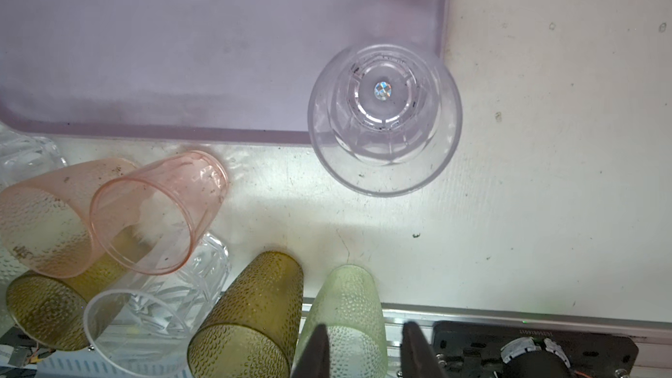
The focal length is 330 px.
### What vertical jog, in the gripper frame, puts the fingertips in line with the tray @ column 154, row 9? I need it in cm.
The gripper's vertical error to the tray @ column 154, row 9, expressed in its own frame, is 6.8 centimeters up.

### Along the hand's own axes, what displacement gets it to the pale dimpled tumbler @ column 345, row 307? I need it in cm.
Go 1.0 centimeters to the left, 12.9 centimeters down and 11.9 centimeters forward.

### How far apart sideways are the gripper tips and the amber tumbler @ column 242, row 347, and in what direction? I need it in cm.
That's 10.1 centimeters to the left.

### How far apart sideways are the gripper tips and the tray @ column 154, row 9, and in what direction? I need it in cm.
That's 15.5 centimeters to the left.

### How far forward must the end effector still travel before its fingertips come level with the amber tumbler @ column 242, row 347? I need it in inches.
Roughly 4.9 inches.

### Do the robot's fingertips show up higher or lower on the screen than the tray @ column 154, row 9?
The robot's fingertips are lower in the shot.

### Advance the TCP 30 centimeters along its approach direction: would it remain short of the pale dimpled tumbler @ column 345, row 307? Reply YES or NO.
NO

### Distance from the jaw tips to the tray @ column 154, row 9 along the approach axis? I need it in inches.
8.3 inches from the fingertips.

